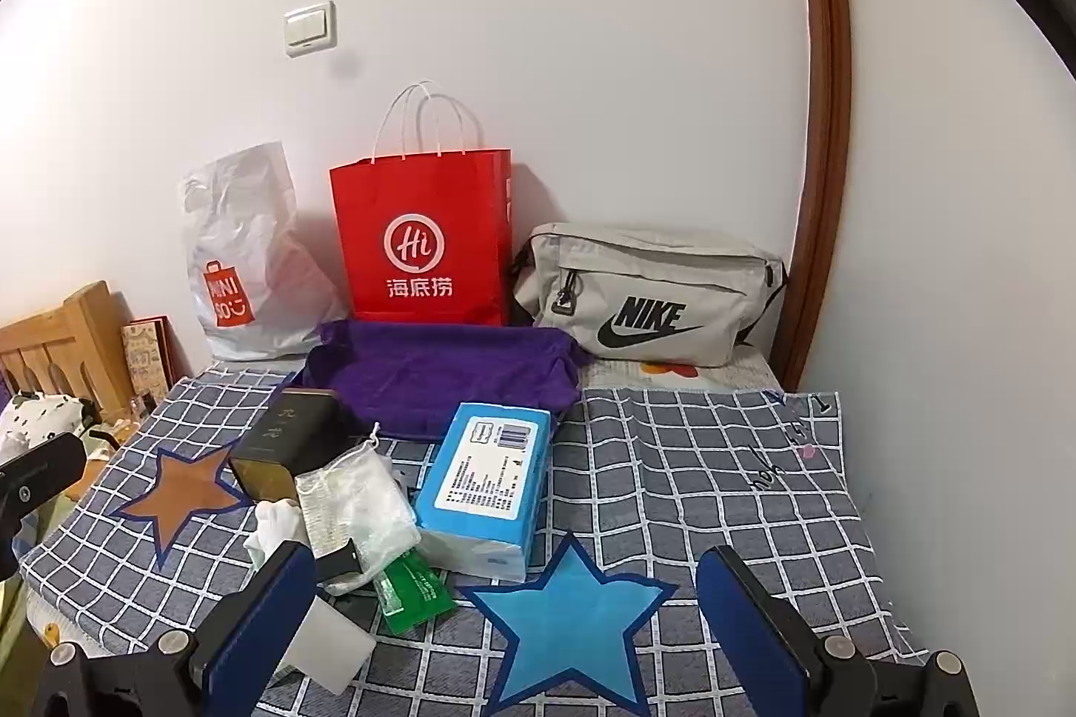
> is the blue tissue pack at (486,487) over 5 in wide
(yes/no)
no
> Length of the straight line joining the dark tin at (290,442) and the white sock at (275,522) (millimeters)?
Straight line: 95 mm.
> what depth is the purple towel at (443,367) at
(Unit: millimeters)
Around 602 mm.
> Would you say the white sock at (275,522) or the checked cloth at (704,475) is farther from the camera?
Probably the checked cloth.
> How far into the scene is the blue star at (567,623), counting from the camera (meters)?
The blue star at (567,623) sits about 0.313 m away.
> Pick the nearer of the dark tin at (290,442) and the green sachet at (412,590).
The green sachet, it seems.
